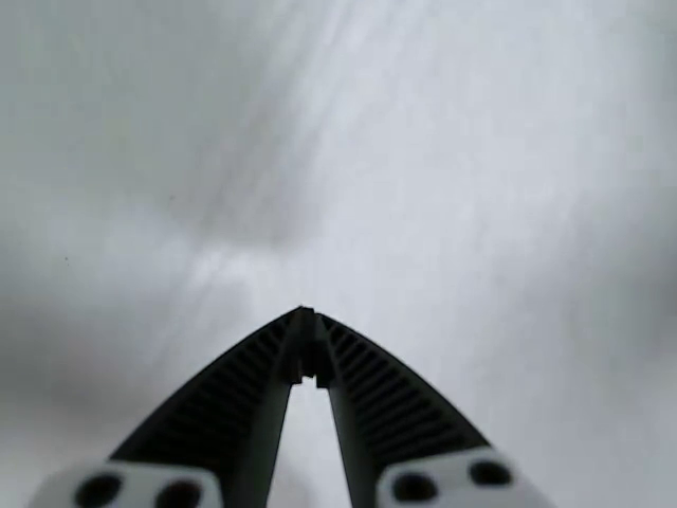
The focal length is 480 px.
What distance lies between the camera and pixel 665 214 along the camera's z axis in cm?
14.1

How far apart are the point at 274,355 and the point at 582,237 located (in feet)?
0.319

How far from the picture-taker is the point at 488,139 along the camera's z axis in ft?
0.441

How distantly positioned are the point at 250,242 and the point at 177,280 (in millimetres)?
25

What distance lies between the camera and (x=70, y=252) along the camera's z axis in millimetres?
141

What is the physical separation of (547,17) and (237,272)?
110 mm

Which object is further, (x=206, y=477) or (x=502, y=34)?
(x=502, y=34)

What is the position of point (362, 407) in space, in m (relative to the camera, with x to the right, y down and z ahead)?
(0.005, 0.030, 0.095)

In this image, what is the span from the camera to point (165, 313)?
0.147m

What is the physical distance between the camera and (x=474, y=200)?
5.48 inches

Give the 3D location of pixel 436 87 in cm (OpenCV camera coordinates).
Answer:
(2.7, -4.5, 13.0)

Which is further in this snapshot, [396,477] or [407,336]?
[407,336]

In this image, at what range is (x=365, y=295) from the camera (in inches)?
5.78

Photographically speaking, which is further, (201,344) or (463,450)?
(201,344)

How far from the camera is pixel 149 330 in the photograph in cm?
14.8

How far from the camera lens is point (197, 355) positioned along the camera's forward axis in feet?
0.495

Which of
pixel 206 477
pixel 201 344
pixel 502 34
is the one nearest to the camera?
pixel 206 477

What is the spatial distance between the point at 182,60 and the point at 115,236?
0.053m

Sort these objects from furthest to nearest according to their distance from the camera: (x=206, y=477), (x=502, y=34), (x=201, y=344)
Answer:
(x=201, y=344) > (x=502, y=34) > (x=206, y=477)

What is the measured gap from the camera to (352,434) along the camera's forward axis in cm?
9.0

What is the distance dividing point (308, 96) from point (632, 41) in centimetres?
8.8

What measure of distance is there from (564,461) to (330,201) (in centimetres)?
12.1

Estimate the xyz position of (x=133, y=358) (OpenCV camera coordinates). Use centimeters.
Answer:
(-6.4, 3.3, 15.1)
